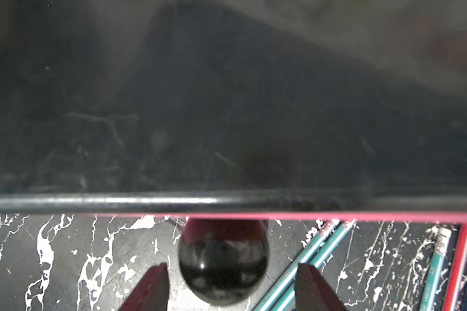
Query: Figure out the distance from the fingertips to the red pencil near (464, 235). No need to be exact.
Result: Around 22 cm
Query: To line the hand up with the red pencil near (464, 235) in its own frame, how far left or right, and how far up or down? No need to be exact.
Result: Right: 18 cm / down: 8 cm
